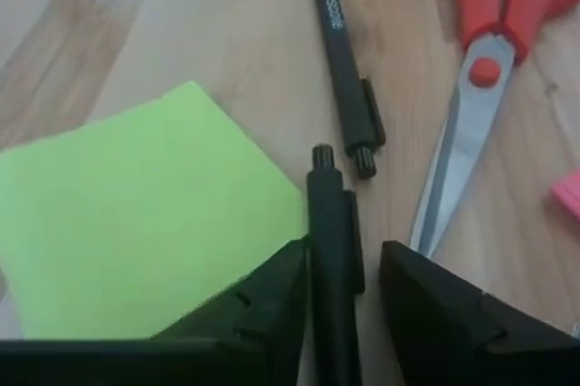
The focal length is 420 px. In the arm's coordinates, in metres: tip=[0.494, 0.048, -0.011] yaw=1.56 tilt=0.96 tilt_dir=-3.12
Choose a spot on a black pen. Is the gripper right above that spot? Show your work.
Black pen: pixel (332, 247)
Where the gripper would land: (347, 255)
Error right in the picture ≈ -0.005 m
Error up in the picture ≈ 0.001 m
Picture right, in the arm's axes = (cos(yaw), sin(yaw)) = (cos(1.56), sin(1.56)) = (0.011, 1.000)
Picture up, in the arm's axes = (-sin(yaw), cos(yaw)) = (-1.000, 0.011)
Move = error right · picture right + error up · picture up = -0.005 · (0.011, 1.000) + 0.001 · (-1.000, 0.011) = (-0.001, -0.005) m
New position = tip + move = (0.494, 0.048) + (-0.001, -0.005) = (0.493, 0.043) m
Length of the move = √((-0.001)² + (-0.005)²) = 0.005 m
Lined up (within 0.02 m)? 0.005 < 0.02, so yes
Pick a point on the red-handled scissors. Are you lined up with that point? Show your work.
Red-handled scissors: pixel (497, 56)
Where the gripper would land: (347, 255)
Error right in the picture ≈ 0.057 m
Error up in the picture ≈ 0.077 m
Picture right, in the arm's axes = (cos(yaw), sin(yaw)) = (cos(1.56), sin(1.56)) = (0.011, 1.000)
Picture up, in the arm's axes = (-sin(yaw), cos(yaw)) = (-1.000, 0.011)
Move = error right · picture right + error up · picture up = 0.057 · (0.011, 1.000) + 0.077 · (-1.000, 0.011) = (-0.076, 0.058) m
New position = tip + move = (0.494, 0.048) + (-0.076, 0.058) = (0.418, 0.106) m
Length of the move = √((-0.076)² + 0.058²) = 0.096 m
Lined up (within 0.02 m)? 0.096 ≥ 0.02, so no
